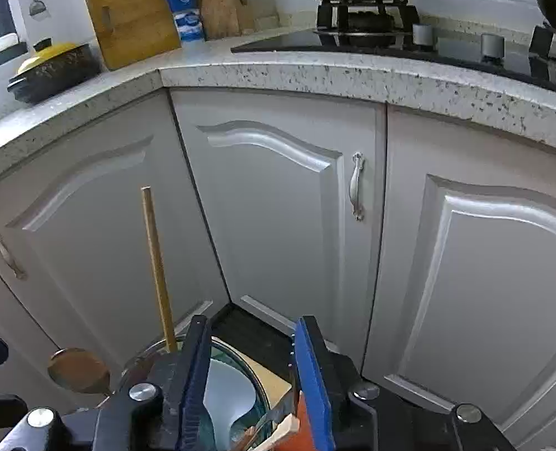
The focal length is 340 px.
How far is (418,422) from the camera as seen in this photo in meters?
0.067

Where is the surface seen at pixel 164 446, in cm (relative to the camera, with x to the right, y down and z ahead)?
(-2.4, 4.9, 6.1)

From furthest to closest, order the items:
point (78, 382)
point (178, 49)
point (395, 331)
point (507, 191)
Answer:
1. point (178, 49)
2. point (395, 331)
3. point (507, 191)
4. point (78, 382)

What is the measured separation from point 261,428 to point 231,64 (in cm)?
46.4

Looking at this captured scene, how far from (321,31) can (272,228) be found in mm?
409

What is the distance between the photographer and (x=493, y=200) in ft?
1.163

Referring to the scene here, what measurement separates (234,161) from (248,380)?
486 mm

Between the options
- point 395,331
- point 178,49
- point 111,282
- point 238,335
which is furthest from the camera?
point 238,335

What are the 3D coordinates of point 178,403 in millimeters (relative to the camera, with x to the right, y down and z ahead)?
(-24, 43, 73)

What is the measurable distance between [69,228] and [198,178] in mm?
304

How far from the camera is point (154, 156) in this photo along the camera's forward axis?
26.12 inches

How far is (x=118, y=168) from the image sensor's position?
1.992 ft

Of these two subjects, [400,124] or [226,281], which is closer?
[400,124]

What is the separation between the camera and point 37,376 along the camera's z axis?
0.560 metres

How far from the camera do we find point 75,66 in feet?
2.304

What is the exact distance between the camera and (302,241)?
2.085 feet

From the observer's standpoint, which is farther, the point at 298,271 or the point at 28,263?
the point at 298,271

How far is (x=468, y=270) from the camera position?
425mm

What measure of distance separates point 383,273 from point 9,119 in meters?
0.915

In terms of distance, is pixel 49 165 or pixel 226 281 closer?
pixel 49 165

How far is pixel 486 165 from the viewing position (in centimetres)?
33.6

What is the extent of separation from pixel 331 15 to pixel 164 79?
0.377m

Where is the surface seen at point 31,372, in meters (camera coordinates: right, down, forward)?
(-0.521, 0.314, 0.546)
